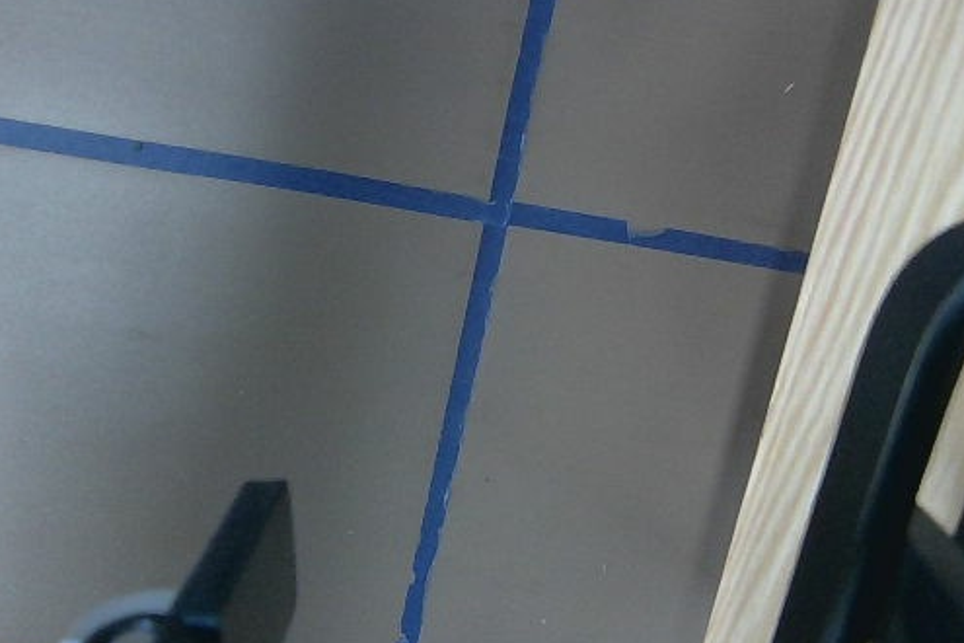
Query: How much space is there between your fingertips and the handle located at (885, 400)? Roughly is fine.
Result: 2 inches
